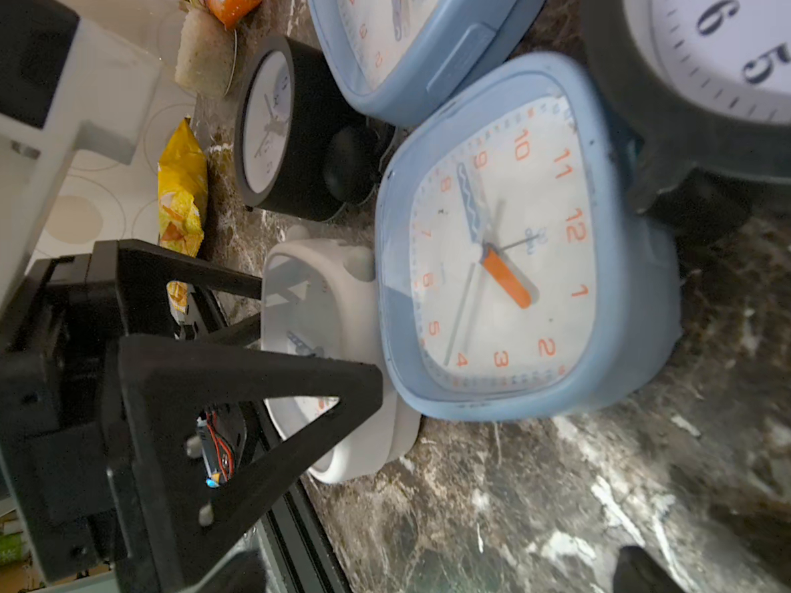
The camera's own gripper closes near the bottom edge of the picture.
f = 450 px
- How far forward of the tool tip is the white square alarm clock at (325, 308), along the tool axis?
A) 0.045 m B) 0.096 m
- B
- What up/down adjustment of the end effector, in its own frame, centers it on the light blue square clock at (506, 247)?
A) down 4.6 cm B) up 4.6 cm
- B
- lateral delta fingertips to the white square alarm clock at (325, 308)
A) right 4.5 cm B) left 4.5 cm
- B
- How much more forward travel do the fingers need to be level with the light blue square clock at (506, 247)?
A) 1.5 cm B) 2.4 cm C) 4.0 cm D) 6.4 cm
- D
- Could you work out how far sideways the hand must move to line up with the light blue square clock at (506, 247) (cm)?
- right 1.9 cm
